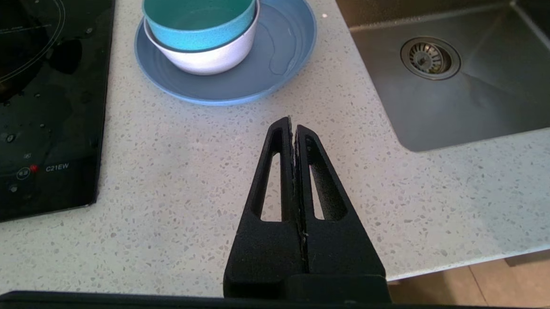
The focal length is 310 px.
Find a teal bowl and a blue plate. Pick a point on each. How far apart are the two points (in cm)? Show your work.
Teal bowl: pixel (199, 2), depth ≈ 35.5 cm
Blue plate: pixel (277, 57), depth ≈ 35.7 cm
Gap across the image ≈ 11.0 cm
Depth gap = 35.7 - 35.5 = 0.2 cm
Distance = √(gap across the image² + depth gap²) = √(11.0² + 0.2²) = 11.0 cm
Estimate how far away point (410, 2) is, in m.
0.644
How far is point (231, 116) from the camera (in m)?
0.327
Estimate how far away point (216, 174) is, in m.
0.296
